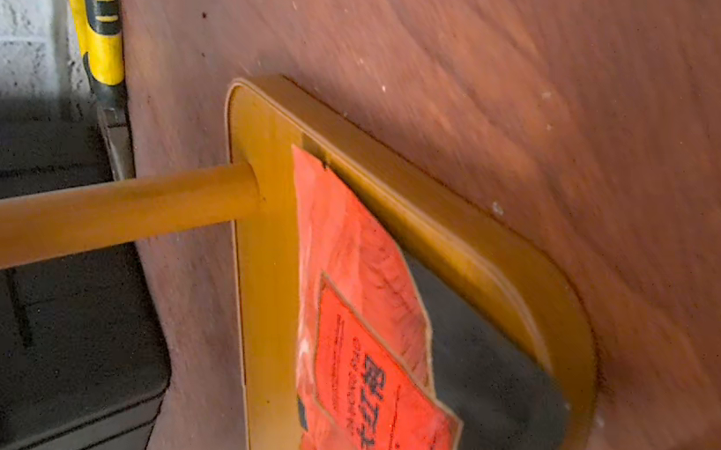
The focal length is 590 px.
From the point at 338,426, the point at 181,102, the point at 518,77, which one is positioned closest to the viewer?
the point at 518,77

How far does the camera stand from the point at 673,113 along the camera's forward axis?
2.68 inches

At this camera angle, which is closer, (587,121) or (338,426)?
(587,121)

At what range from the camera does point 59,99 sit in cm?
48.0

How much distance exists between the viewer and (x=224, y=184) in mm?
175

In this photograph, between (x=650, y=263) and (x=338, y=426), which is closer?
(x=650, y=263)

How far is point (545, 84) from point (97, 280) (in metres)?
0.377

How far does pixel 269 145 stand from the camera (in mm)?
162

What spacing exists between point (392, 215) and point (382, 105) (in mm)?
28

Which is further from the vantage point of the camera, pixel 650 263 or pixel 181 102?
pixel 181 102

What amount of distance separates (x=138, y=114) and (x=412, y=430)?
0.887 ft

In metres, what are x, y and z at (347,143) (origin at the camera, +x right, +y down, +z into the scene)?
(-0.002, -0.016, 0.130)

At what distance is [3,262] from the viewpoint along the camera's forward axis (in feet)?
0.519

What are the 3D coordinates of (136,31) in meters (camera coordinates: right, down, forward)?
(-0.098, -0.084, 0.311)

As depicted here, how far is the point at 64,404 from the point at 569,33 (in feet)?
1.232

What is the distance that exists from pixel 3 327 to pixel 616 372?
378 mm

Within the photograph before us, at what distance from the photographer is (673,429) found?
0.076 meters

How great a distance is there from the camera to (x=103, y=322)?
40.3 cm

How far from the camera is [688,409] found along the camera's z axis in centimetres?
7.3

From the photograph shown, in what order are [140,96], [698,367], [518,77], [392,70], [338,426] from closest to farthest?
[698,367] < [518,77] < [392,70] < [338,426] < [140,96]

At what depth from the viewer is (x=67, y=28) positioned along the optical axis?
42.8 centimetres

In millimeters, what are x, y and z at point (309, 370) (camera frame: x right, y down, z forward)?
(-11, 34, 156)

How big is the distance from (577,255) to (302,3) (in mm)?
96
